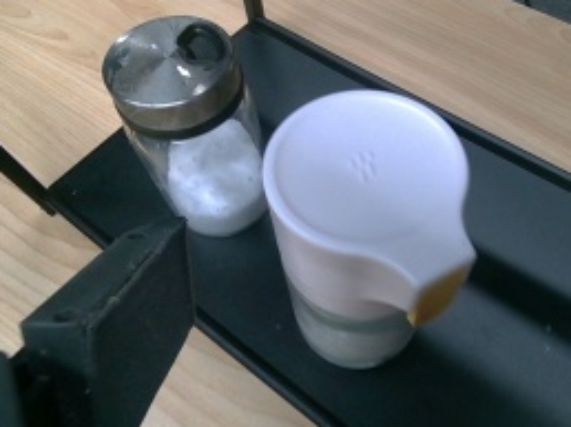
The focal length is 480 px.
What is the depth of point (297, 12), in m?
0.40
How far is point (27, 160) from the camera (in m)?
0.32
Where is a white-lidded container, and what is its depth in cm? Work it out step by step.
Location: (366, 162)
Edge pixels: (280, 247), (463, 203)
Size in the image = √((463 - 280)² + (247 - 203)²) = 188 px
True size ≈ 5.4 cm
Distance = focal length × true size / size in the image = 480 × 5.4 / 188 = 13.8 cm
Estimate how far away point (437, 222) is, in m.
0.13
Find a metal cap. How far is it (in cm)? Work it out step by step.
Location: (173, 78)
Edge pixels: (116, 105), (231, 48)
Size in the image = √((231 - 116)² + (105 - 48)²) = 128 px
True size ≈ 5.1 cm
Distance = focal length × true size / size in the image = 480 × 5.1 / 128 = 19.1 cm
